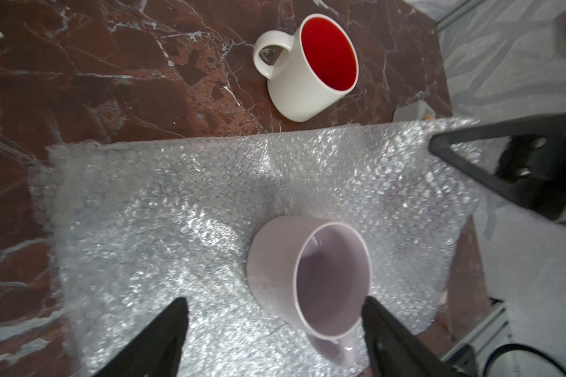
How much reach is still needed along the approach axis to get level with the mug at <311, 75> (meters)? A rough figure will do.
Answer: 0.18
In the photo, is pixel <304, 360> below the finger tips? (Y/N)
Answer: Y.
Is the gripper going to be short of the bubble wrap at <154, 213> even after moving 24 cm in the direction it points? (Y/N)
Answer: N.
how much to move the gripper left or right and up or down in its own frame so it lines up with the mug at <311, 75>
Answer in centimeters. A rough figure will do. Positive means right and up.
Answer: 4, 9
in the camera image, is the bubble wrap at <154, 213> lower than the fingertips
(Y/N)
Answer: N.
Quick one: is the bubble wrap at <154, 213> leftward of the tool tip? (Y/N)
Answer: Y.
